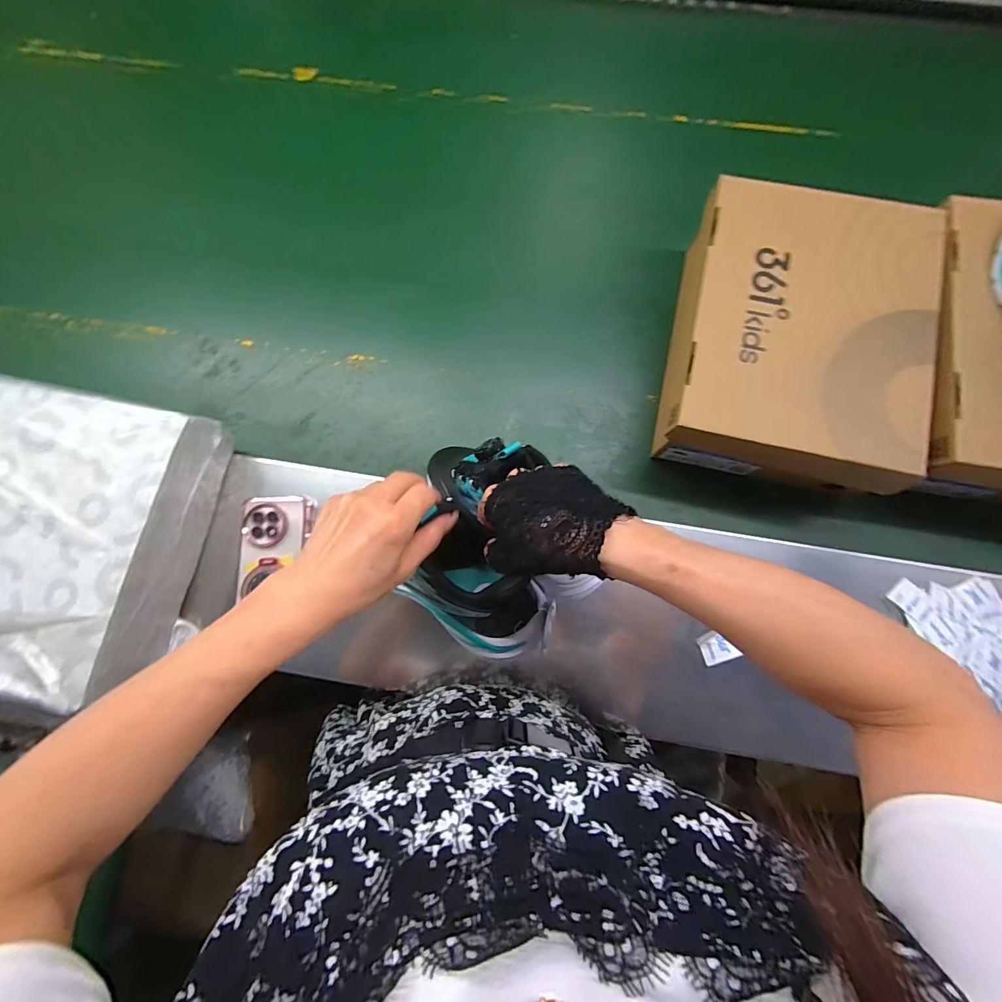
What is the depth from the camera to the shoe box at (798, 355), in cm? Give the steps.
Edges: (833, 191), (787, 481)
Actual size across the line of sight ≈ 33.8 cm
Apparent size = sqrt((833 - 787)^2 + (481 - 191)^2) = 294 px
Focal length ≈ 440 px
Distance from the camera = focal length * actual size / apparent size = 440 * 33.8 / 294 = 50.6 cm
